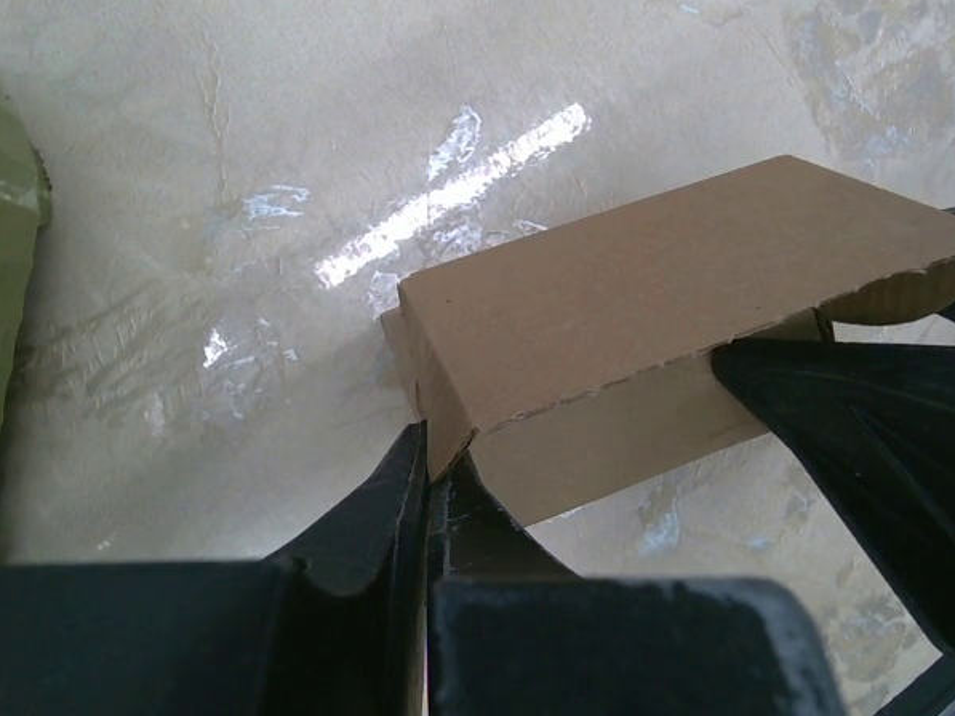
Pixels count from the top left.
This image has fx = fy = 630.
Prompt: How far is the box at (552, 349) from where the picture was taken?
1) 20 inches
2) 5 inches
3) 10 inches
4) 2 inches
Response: 2

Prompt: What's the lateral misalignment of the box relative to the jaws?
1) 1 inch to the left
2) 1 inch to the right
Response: 2

